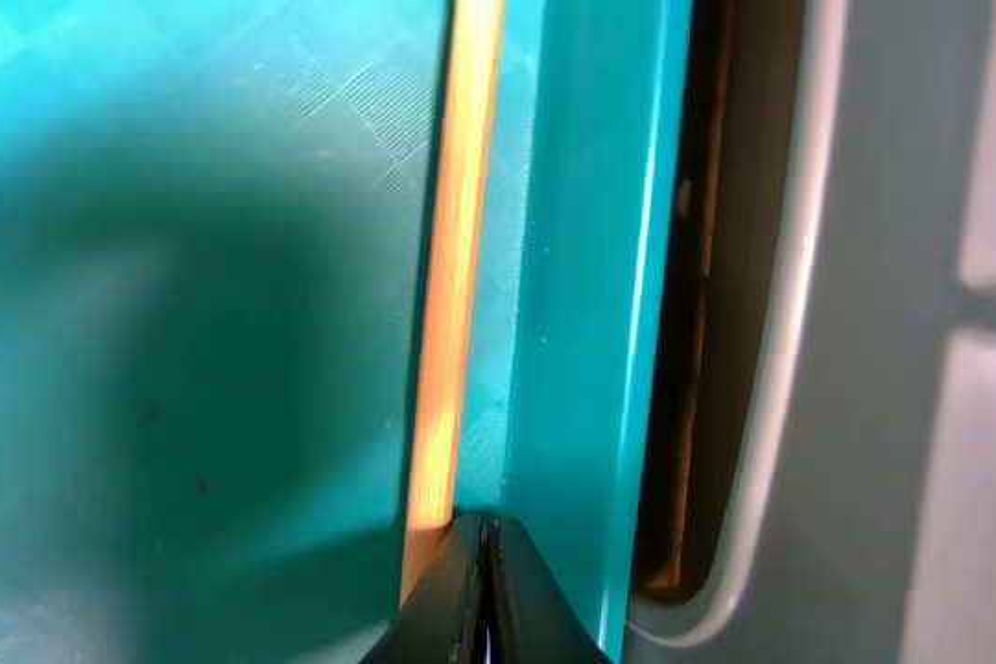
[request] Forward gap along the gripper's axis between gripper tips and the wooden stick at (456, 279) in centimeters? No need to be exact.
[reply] Along the tool axis, the wooden stick at (456, 279) sits beyond the tool tip by 1 cm.
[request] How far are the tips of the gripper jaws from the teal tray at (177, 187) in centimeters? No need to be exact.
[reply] Right now, the teal tray at (177, 187) is 7 cm from the gripper tips.
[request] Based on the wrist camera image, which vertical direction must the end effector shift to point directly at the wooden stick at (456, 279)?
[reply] In the camera picture, the jaws need to travel toward the wooden stick at (456, 279) by going up.
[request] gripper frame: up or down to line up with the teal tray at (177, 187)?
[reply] In the end effector's frame, pointing straight at the teal tray at (177, 187) requires the gripper to move up.
